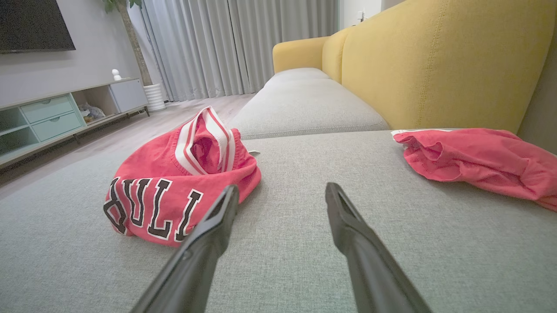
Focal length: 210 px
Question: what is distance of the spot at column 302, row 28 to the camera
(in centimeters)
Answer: Maybe 327.5 cm.

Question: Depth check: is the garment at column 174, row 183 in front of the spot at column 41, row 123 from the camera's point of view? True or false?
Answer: True.

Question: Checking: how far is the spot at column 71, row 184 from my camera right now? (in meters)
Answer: It's 0.387 m away.

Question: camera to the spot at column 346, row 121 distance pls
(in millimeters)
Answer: Depth: 652 mm.

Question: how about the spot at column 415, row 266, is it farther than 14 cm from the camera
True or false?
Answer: True.

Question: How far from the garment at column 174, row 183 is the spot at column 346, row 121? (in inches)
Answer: Just about 22.1 in.

